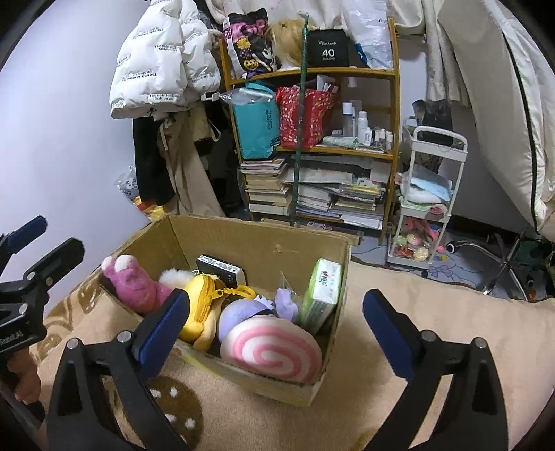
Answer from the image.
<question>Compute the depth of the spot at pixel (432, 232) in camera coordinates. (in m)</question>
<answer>0.858</answer>
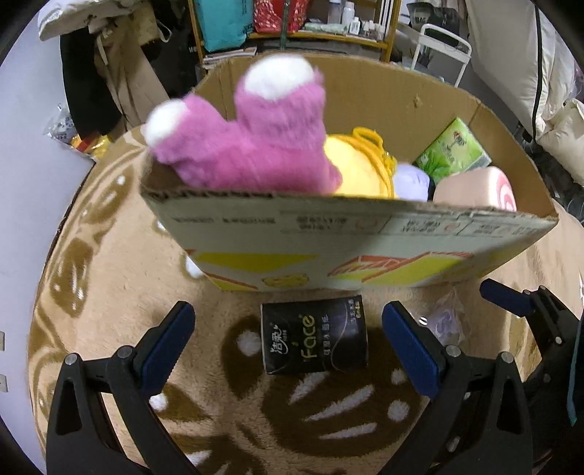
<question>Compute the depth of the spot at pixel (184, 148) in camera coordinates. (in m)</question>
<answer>0.063</answer>
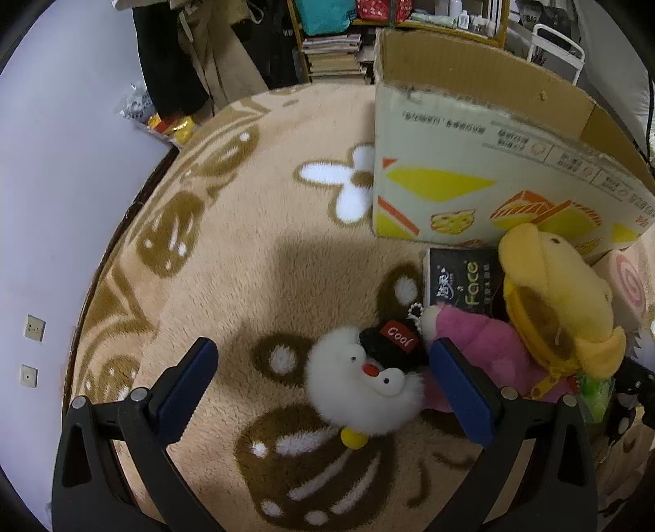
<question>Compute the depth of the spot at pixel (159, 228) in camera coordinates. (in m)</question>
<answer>0.409</answer>
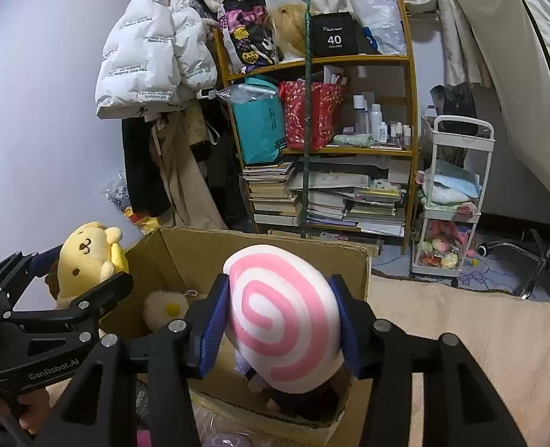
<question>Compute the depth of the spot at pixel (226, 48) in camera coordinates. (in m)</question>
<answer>0.718</answer>
